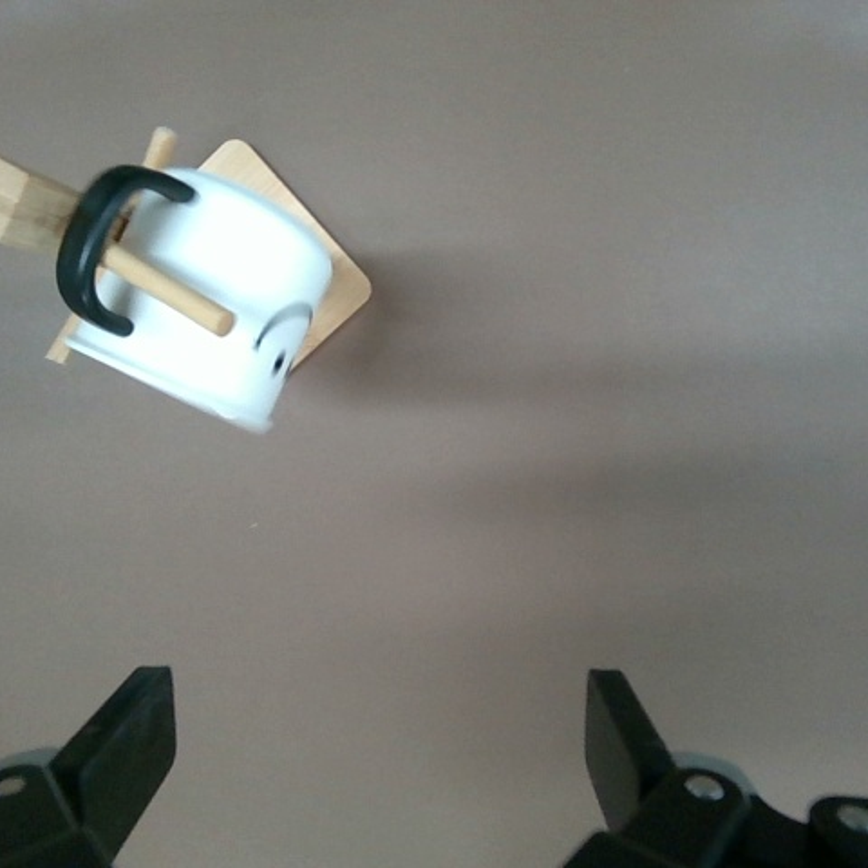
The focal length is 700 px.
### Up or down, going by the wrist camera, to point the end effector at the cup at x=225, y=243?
up

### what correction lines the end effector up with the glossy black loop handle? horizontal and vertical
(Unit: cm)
left by 11 centimeters and up by 14 centimeters

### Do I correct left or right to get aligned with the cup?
left

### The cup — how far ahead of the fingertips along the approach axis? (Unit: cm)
approximately 12 centimeters

